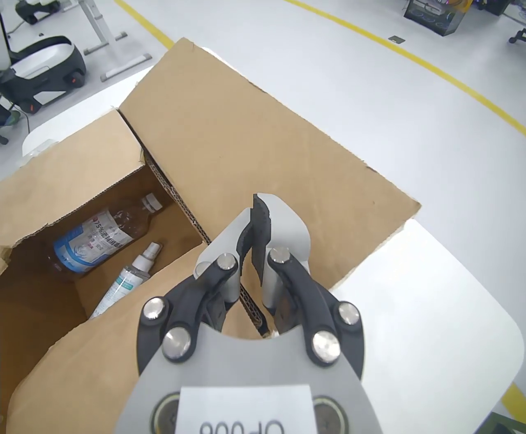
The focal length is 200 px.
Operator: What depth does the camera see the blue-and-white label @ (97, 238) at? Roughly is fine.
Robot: 11 inches
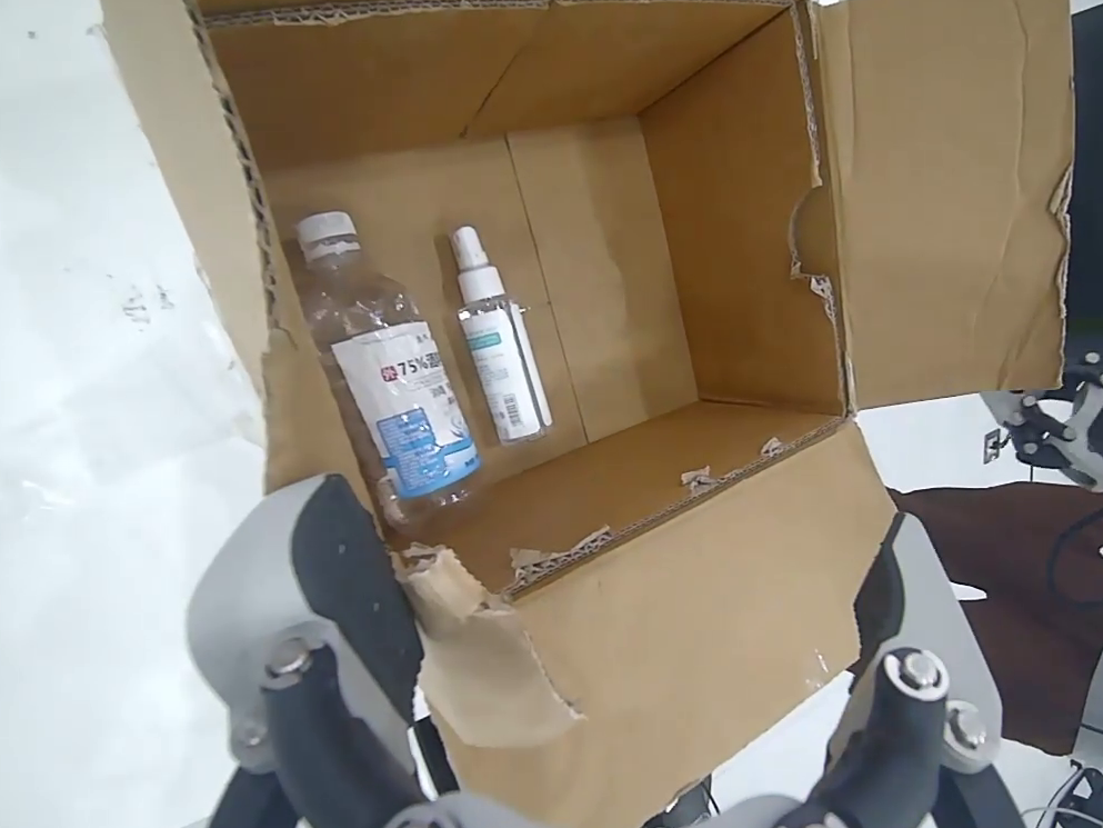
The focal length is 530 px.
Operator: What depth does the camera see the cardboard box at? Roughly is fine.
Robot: 13 inches
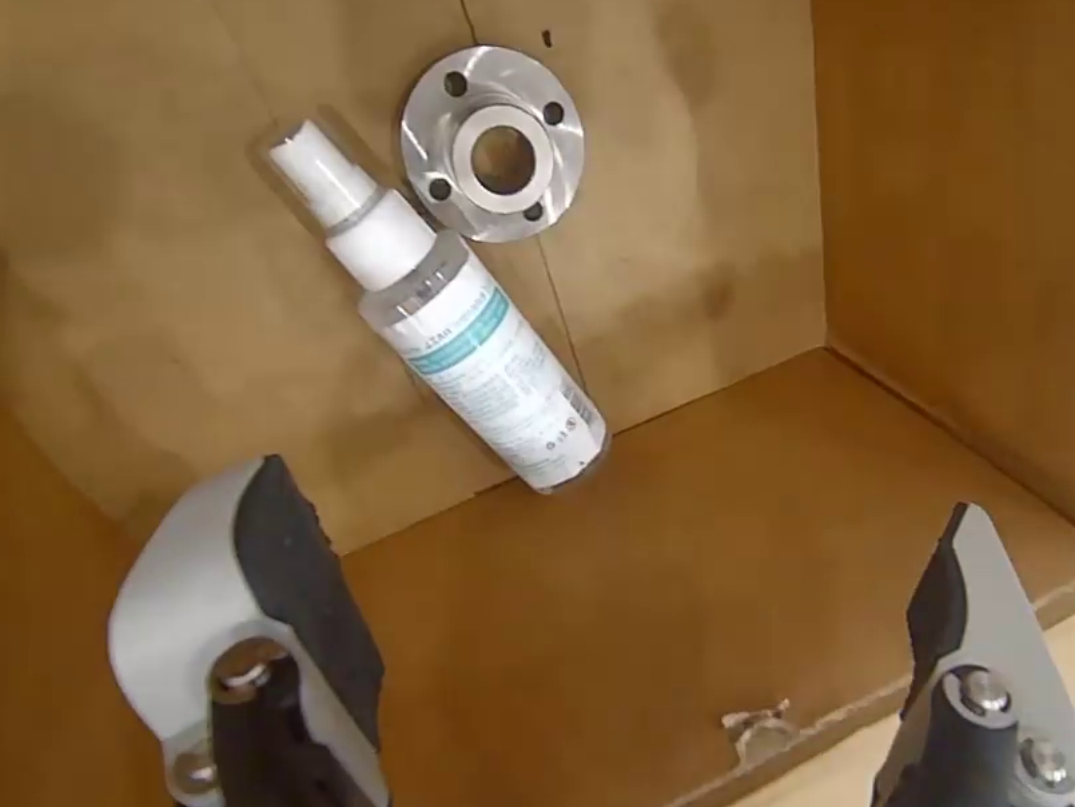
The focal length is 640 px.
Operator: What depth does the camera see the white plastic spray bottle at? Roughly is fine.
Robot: 7 inches
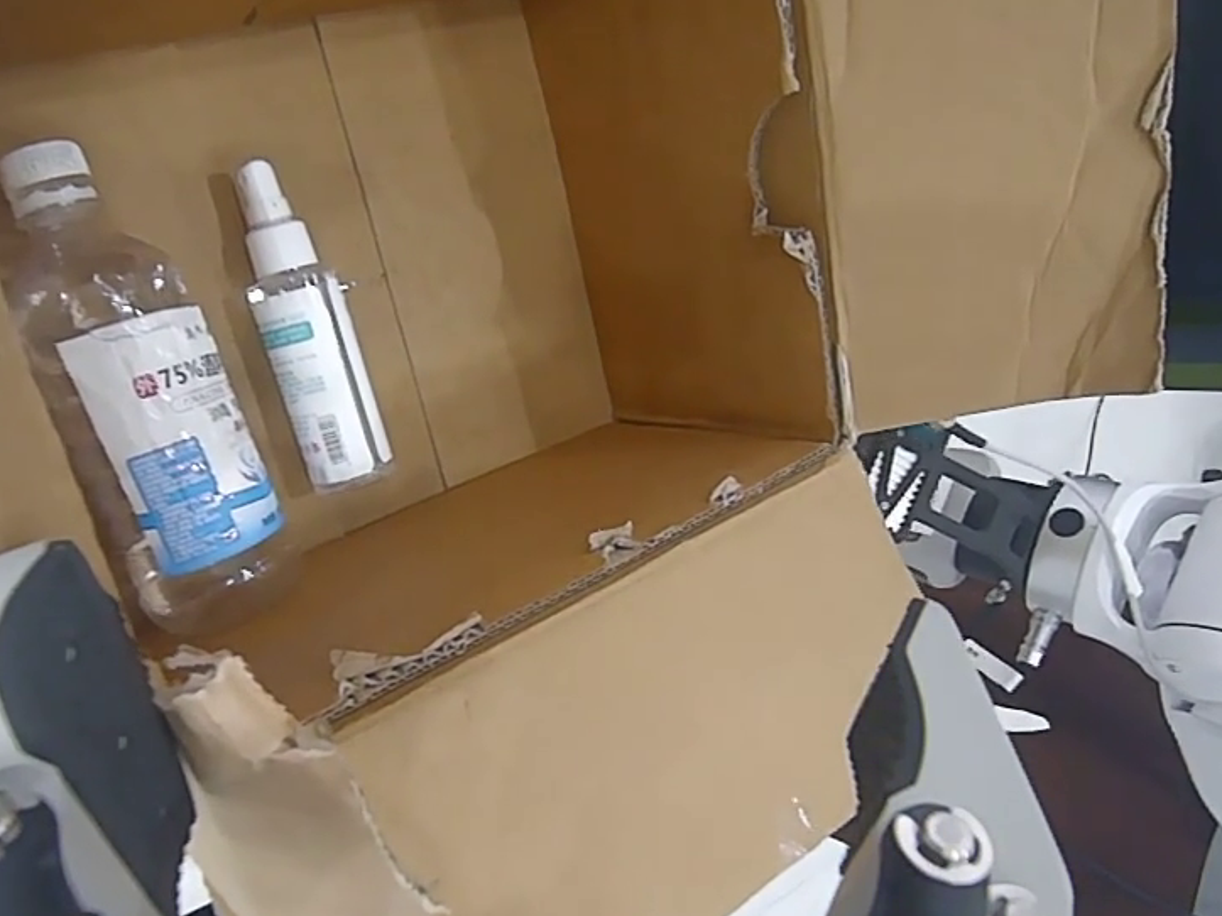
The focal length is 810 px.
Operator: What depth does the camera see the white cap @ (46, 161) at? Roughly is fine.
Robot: 11 inches
